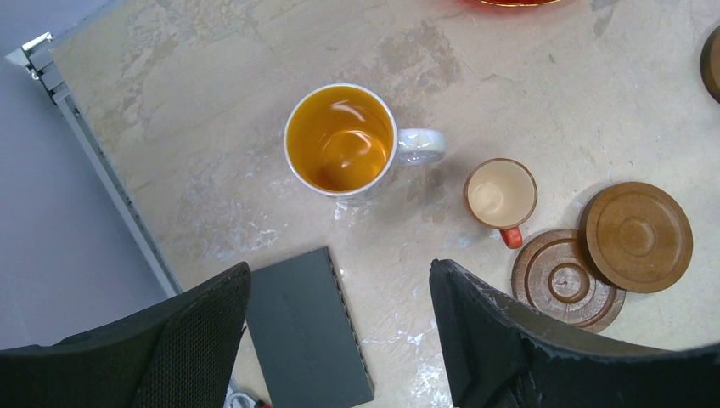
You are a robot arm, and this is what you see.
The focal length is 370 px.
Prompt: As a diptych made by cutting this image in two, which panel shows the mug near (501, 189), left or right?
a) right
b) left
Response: a

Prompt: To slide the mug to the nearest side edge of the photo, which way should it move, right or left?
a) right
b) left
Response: a

